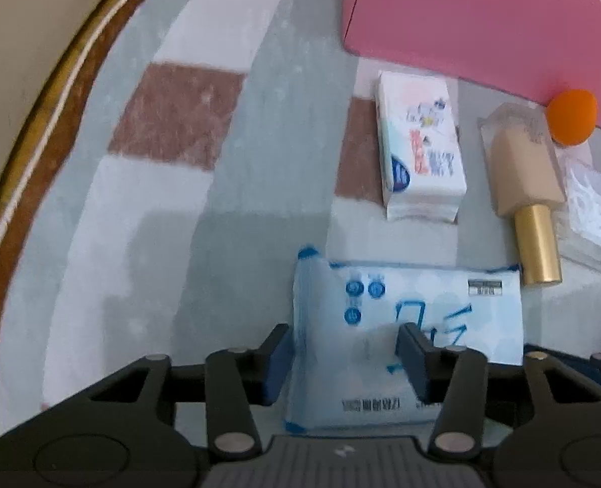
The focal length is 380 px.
Depth-wise, of pixel (x=337, y=84) and the blue-and-white wet wipes pack at (x=409, y=298), the nearer is the blue-and-white wet wipes pack at (x=409, y=298).
From where the picture was taken, the checked rug at (x=178, y=218) is about 17.5 cm away.
The open pink box at (x=464, y=27) appears at a camera distance of 17.6 cm.
The camera depth at pixel (x=576, y=175) is 18.2 cm.
Pixel (x=180, y=81) appears at a camera distance of 19.7 cm.
Pixel (x=263, y=42) sits 21.3 cm from the camera.
Measured from the camera, pixel (x=542, y=446) is 5.0 cm away.
